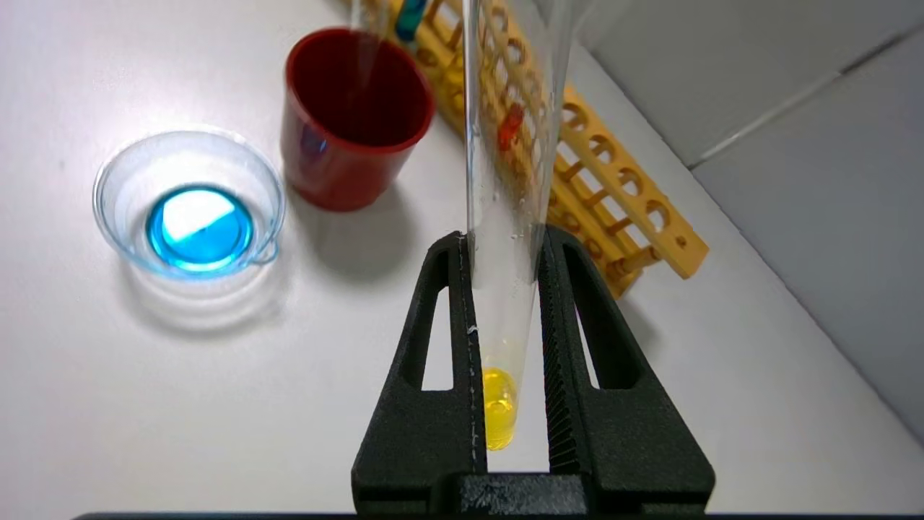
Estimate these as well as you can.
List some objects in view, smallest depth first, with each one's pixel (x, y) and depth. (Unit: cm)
- clear glass cup: [197, 203], 28.4 cm
- red plastic cup: [358, 105], 30.4 cm
- yellow test tube rack: [600, 194], 38.7 cm

